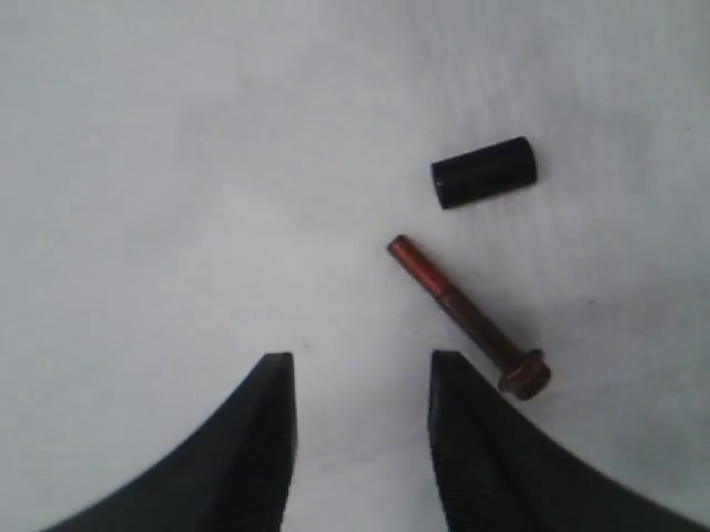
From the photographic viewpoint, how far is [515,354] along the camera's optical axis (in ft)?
0.674

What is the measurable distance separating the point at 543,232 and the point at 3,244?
0.231 m

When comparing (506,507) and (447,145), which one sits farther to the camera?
(447,145)

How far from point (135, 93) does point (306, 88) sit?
7.5cm

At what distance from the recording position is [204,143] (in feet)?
0.765

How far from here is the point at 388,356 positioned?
0.735 ft

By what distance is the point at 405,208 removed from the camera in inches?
8.76

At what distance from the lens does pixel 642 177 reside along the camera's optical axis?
21.1cm

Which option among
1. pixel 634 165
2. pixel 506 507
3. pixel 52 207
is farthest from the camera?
pixel 52 207

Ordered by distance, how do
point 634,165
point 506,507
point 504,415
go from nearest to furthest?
point 506,507 < point 504,415 < point 634,165

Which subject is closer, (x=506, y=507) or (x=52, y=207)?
(x=506, y=507)

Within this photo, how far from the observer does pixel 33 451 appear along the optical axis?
0.245 metres

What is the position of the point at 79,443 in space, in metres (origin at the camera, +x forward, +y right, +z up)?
(0.242, -0.121, -0.088)

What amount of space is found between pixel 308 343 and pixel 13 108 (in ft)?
0.547

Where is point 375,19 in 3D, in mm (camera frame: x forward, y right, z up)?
(224, 8, 91)

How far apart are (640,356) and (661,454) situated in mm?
39

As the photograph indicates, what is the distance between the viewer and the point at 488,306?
0.219 meters

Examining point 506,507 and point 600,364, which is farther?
point 600,364

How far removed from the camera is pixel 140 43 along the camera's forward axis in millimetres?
237

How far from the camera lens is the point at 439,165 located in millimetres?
210

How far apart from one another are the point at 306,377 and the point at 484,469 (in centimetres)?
15.9

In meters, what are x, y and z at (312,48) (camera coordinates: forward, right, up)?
(0.227, -0.018, 0.080)

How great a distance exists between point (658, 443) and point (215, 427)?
0.634 feet
